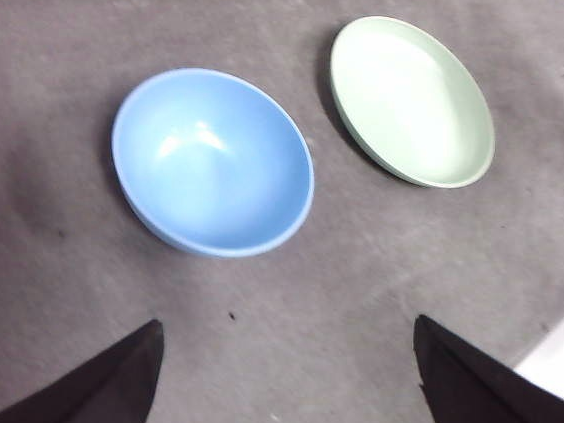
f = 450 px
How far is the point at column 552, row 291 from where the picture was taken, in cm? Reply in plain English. The distance between the lens and the point at column 552, row 291 is 47.3 cm.
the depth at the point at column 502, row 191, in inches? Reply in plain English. The distance between the lens and the point at column 502, row 191 is 19.9 in.
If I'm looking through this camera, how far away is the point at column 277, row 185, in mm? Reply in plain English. In this image, the depth of the point at column 277, row 185 is roughly 348 mm.
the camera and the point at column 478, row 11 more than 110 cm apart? nope
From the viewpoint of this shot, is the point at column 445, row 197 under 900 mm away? yep
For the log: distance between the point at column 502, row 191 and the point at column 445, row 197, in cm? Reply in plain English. The point at column 502, row 191 and the point at column 445, row 197 sit about 9.0 cm from each other.
